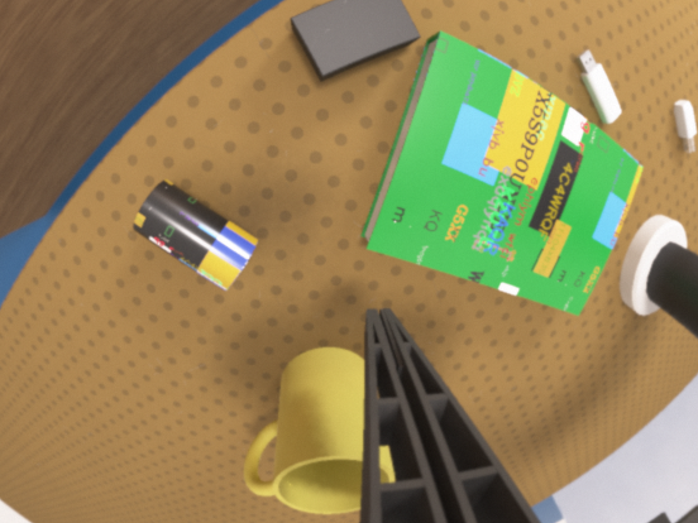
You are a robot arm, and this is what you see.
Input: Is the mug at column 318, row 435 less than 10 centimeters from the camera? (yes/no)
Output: no
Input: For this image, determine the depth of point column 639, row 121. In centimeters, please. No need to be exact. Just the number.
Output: 19
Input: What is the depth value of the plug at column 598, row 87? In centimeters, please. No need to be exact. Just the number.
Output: 17
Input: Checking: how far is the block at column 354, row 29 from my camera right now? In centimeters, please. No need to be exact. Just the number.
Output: 14
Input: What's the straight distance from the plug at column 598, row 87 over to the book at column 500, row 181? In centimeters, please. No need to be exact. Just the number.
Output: 11
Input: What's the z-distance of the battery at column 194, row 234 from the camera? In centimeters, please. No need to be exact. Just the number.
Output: 16
